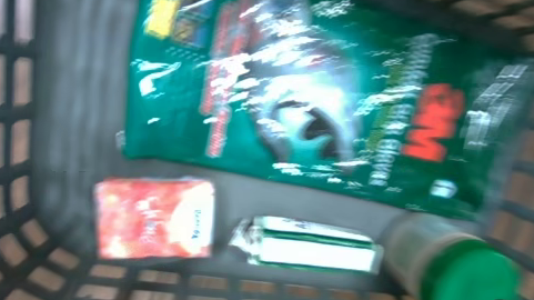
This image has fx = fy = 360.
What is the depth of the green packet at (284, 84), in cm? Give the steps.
Physical size ≈ 29.1 cm
Endpoints: (131, 56), (520, 129)
Apparent size = √((520 − 131)² + (129 − 56)²) = 396 px
Depth = focal length × physical size / apparent size = 360 × 29.1 / 396 = 26.5 cm
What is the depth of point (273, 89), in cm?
24.1
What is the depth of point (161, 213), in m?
0.236
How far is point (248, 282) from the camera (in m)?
0.271
